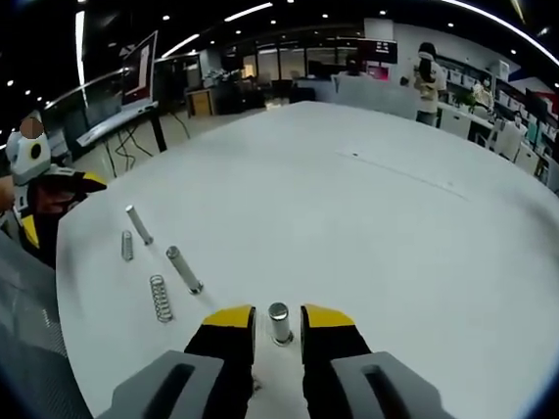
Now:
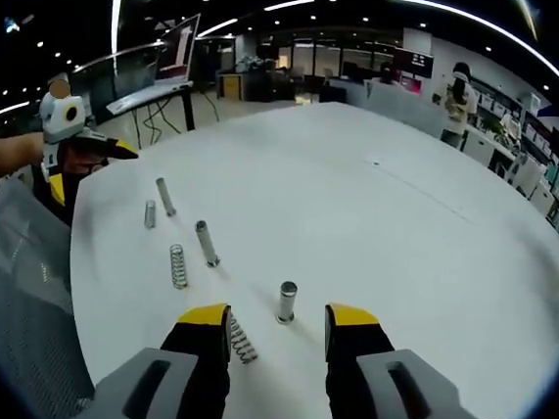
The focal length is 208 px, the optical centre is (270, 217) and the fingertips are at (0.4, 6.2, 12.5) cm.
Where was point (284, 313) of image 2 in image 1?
[281, 336]
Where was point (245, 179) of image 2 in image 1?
[219, 193]
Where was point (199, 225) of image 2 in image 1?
[170, 251]
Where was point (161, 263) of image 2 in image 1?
[143, 297]
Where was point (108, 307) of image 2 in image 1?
[98, 349]
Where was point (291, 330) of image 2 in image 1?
[291, 350]
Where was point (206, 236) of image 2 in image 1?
[181, 262]
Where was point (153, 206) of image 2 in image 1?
[129, 236]
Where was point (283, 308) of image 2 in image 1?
[278, 333]
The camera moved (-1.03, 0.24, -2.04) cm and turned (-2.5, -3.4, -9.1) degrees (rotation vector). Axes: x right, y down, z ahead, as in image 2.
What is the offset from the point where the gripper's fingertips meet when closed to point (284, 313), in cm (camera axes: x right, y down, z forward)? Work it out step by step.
Same point in image 1: (281, 336)
Lens distortion: too large to triangulate
Depth ≈ 15.9 cm
Right of the camera ≈ 1.1 cm
Down from the camera ≈ 7.9 cm
From the fingertips = (right, down, depth) − fingertips = (1.1, 7.9, 15.9) − (0.4, 6.2, 12.5) = (0.7, 1.7, 3.4) cm
Between the fingers? no
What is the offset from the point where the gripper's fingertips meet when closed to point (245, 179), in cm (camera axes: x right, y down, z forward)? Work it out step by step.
Same point in image 1: (219, 193)
Lens distortion: small
With the camera's turn undone = (219, 193) rotated by (2.5, 3.4, 9.1) degrees = (237, 177)
Shift in x = 237 − 245 = -8 px, too small to triangulate
Depth ≈ 34.8 cm
Right of the camera ≈ -4.3 cm
Down from the camera ≈ -6.5 cm
From the fingertips = (right, down, depth) − fingertips = (-4.3, -6.5, 34.8) − (0.4, 6.2, 12.5) = (-4.7, -12.7, 22.3) cm
Between the fingers? no
